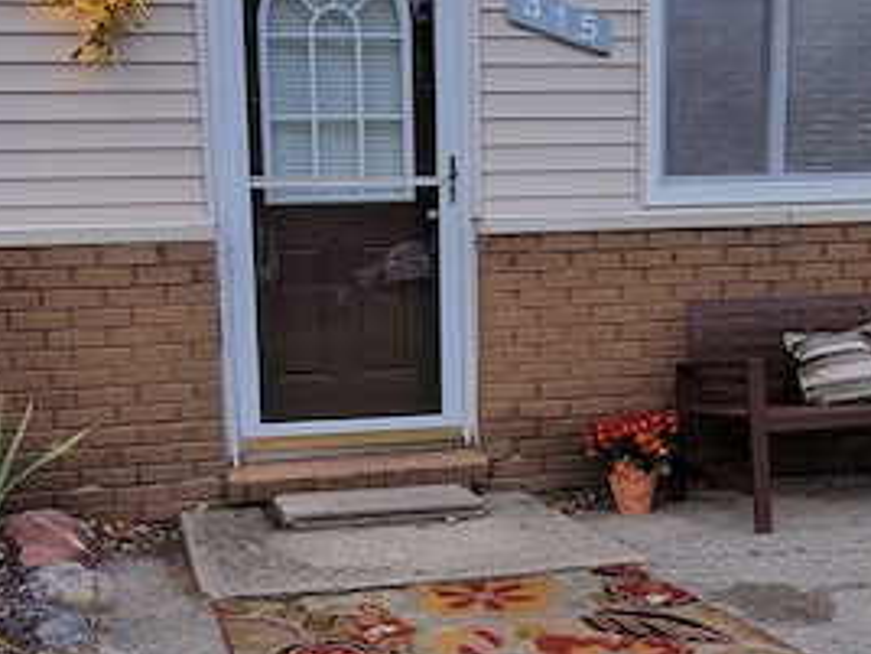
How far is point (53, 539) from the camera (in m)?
4.797
